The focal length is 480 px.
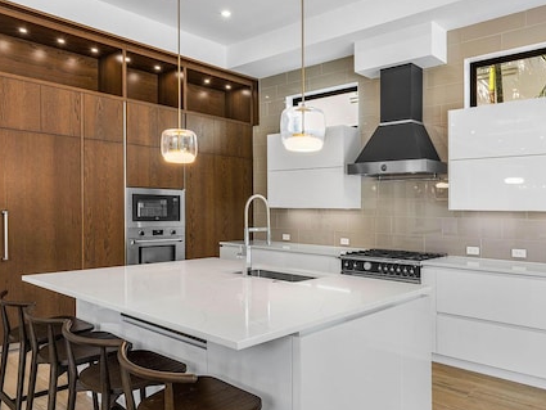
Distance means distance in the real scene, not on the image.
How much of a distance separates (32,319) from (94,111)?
2857mm

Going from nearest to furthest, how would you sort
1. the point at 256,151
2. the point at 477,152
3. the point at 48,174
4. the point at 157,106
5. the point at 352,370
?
1. the point at 352,370
2. the point at 477,152
3. the point at 48,174
4. the point at 157,106
5. the point at 256,151

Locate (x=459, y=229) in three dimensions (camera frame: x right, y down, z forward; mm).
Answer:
(1656, 217, 4167)

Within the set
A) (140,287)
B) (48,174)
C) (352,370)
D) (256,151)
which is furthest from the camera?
(256,151)

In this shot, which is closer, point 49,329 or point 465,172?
point 49,329

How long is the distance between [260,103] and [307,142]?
3.62 metres

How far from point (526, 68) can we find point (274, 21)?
8.00ft

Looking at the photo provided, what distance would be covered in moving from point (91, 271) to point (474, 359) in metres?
2.81

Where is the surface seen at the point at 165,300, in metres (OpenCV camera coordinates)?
(-0.50, 0.45, 2.26)

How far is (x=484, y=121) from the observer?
145 inches

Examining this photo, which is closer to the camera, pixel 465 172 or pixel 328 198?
pixel 465 172

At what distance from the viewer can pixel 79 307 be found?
326 cm

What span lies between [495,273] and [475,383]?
80cm

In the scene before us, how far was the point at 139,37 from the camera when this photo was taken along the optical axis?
196 inches

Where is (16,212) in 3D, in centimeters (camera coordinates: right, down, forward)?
(-217, 7, 423)

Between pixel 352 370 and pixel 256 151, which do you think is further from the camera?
pixel 256 151

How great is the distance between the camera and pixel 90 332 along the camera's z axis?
283cm

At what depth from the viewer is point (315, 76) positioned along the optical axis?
5399mm

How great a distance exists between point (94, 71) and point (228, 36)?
146cm

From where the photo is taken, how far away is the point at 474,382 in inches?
131

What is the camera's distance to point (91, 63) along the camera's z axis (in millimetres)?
5138

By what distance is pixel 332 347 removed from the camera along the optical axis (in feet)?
6.42

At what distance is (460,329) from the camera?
3.54m
